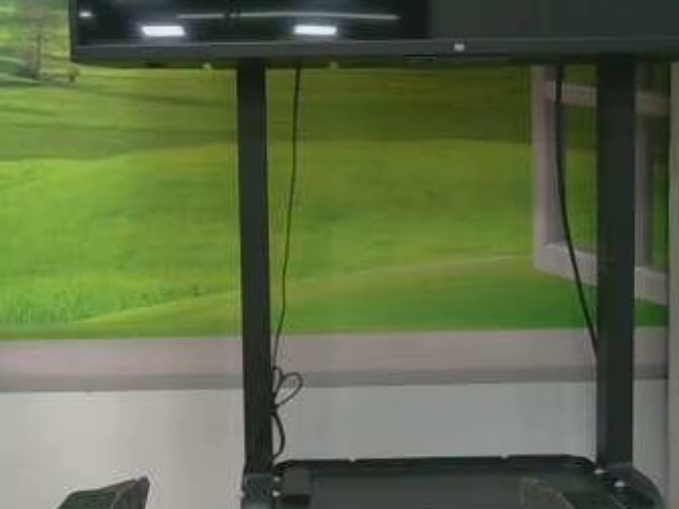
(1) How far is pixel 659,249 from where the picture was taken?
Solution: 1.26 m
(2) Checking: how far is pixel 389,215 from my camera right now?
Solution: 1.26 m
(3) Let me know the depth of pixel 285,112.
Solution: 1.25 m
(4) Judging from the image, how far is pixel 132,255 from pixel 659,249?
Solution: 0.83 m
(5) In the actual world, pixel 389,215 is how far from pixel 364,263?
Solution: 0.08 m
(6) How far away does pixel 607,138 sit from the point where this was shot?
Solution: 1.15 m
